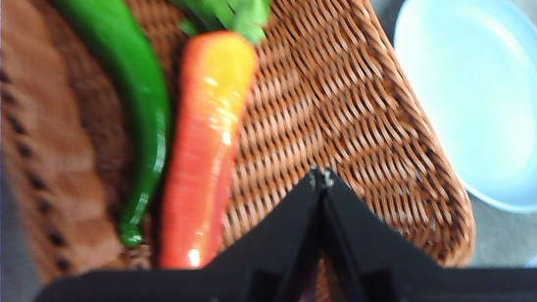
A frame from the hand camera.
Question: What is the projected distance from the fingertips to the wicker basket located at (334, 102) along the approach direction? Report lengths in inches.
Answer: 5.8

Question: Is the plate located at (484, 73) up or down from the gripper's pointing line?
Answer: down

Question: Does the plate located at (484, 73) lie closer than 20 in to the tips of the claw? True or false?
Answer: True

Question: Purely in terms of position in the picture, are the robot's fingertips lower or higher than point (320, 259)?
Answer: Higher

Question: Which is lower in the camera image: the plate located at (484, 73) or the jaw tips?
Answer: The jaw tips

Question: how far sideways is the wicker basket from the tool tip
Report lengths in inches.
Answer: 0.3 right

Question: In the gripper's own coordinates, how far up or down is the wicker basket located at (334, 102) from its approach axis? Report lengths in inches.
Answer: 1.3 down

